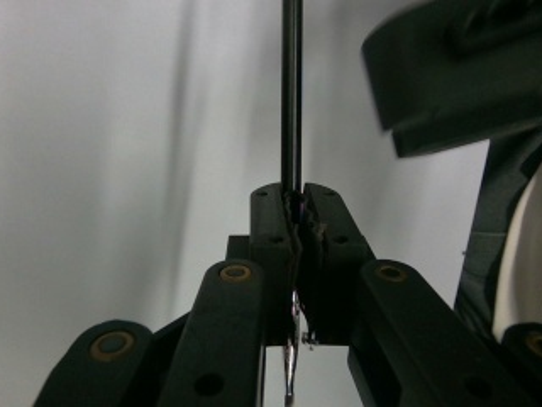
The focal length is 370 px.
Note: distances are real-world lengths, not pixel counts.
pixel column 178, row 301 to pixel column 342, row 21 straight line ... 7 inches
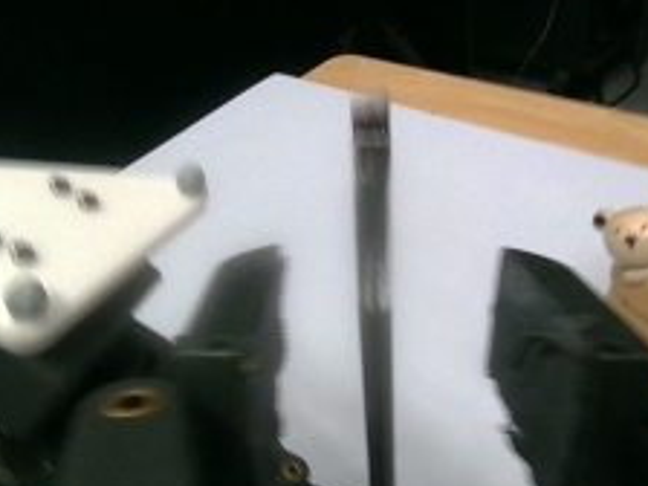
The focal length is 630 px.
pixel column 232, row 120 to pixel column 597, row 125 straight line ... 13 inches
